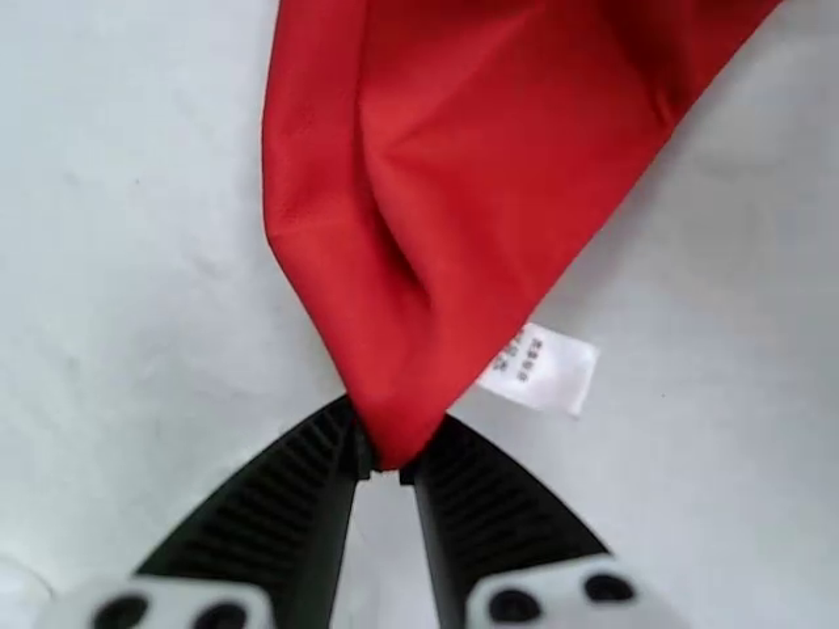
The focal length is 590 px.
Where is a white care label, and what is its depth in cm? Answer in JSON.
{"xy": [540, 370], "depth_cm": 14.6}
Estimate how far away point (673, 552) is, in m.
0.148
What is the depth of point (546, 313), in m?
0.149
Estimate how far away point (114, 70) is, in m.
0.185
